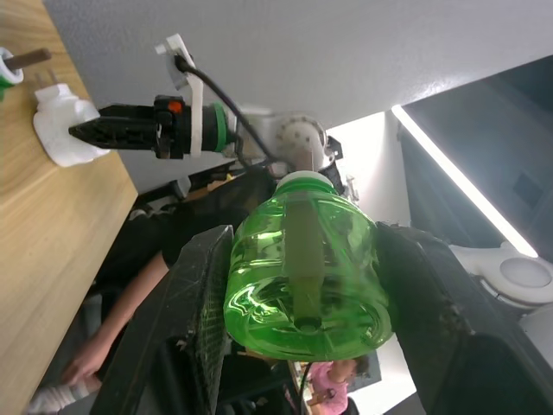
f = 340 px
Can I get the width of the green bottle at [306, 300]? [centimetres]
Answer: approximately 3.8 centimetres
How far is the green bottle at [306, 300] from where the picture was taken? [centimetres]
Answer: approximately 7.8 centimetres
